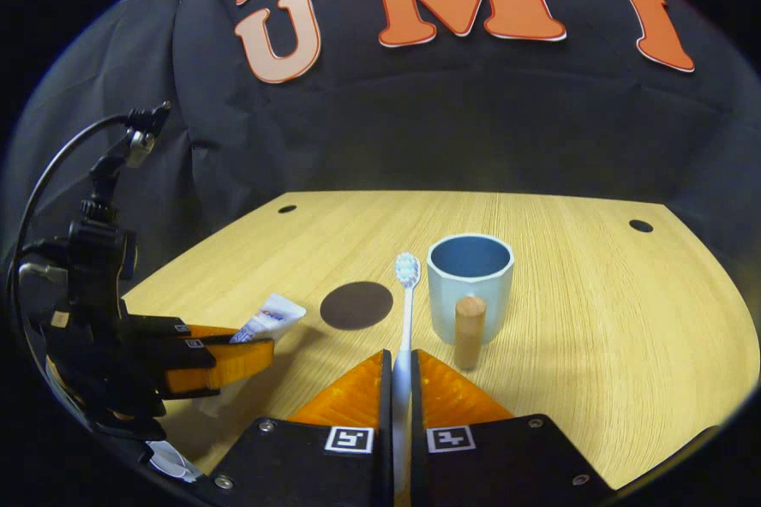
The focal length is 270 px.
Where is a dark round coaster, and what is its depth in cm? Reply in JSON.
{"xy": [357, 303], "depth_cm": 32.4}
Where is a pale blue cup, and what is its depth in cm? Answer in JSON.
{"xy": [472, 258], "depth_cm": 26.4}
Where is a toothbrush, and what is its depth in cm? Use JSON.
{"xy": [407, 265], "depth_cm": 17.9}
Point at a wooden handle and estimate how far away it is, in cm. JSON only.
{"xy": [472, 305], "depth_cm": 17.4}
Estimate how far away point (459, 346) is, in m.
0.190
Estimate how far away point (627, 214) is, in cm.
40.6
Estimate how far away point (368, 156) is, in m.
0.644
